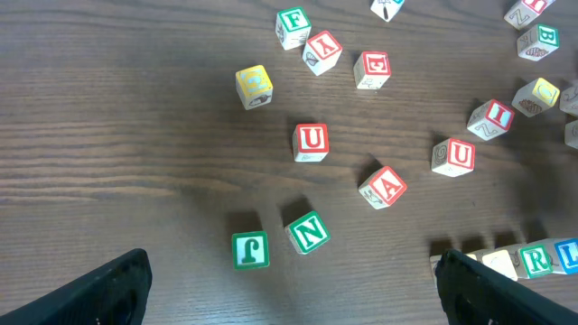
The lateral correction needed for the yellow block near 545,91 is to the right.
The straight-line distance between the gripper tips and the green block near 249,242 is 16.5 centimeters.
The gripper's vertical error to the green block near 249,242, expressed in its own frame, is 10.0 centimeters down.
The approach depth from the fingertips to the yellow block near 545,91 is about 27.9 centimeters.
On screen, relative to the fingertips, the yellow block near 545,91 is higher.
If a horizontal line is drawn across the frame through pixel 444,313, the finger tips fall above it.
